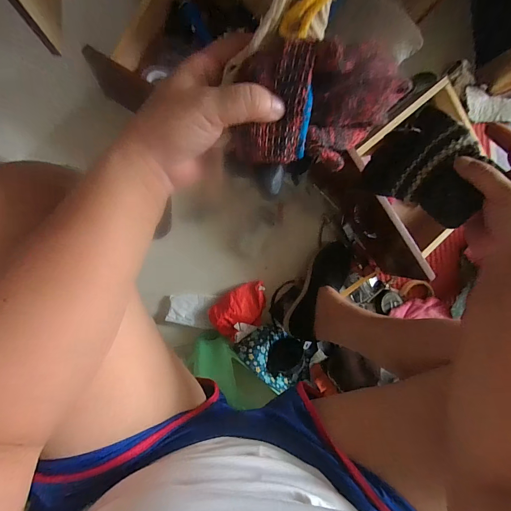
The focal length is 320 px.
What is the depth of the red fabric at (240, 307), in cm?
68.8
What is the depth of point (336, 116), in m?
0.19
